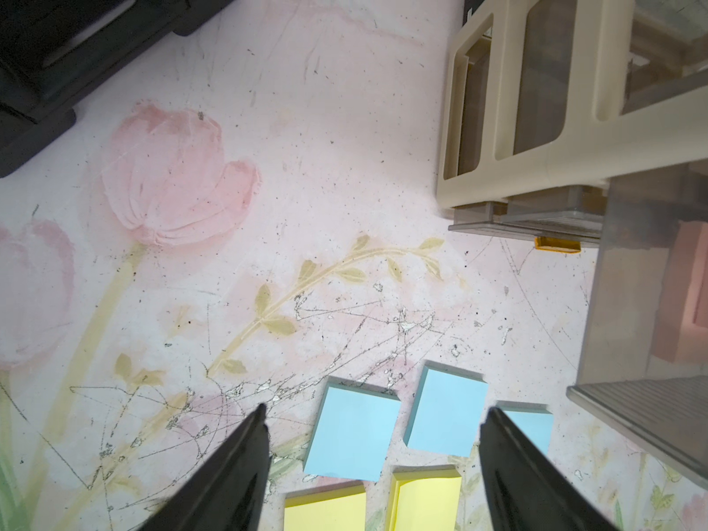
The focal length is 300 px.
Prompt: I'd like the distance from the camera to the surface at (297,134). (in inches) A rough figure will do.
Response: Approximately 11in.

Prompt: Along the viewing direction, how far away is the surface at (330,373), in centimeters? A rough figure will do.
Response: Approximately 29cm.

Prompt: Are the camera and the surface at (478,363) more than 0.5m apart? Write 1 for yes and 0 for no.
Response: 0

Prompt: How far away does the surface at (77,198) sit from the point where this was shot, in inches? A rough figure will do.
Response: Approximately 9in.

